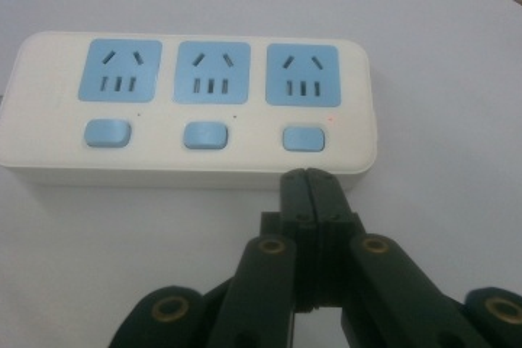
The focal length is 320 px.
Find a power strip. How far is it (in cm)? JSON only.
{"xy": [137, 110], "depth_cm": 13.9}
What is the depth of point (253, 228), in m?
0.153
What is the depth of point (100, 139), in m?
0.131
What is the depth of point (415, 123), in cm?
17.5
